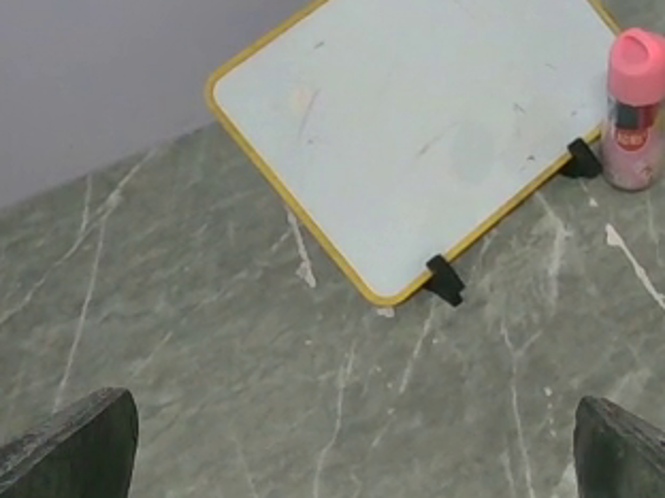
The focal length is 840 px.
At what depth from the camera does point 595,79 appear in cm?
65.5

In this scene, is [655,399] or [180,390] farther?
[180,390]

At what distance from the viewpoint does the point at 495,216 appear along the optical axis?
62.5 centimetres

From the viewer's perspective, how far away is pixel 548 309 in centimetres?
59.5

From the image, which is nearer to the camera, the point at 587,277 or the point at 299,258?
the point at 587,277

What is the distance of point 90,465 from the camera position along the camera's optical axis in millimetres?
126

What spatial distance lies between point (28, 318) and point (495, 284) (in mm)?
390

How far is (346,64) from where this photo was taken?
2.055ft

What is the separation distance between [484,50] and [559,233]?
0.151 meters

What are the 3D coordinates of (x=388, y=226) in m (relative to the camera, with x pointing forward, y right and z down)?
(0.609, 0.041, -0.016)

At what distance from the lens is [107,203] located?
2.521 feet

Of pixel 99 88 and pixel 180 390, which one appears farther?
pixel 99 88

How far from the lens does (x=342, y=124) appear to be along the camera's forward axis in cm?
61.8

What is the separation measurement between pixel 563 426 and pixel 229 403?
24.0 cm

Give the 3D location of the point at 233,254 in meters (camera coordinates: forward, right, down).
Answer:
(0.697, -0.081, 0.005)

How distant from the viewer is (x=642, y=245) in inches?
23.90

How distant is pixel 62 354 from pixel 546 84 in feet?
1.444

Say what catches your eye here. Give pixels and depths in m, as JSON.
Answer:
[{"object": "small pink bottle", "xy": [638, 109], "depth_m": 0.566}]
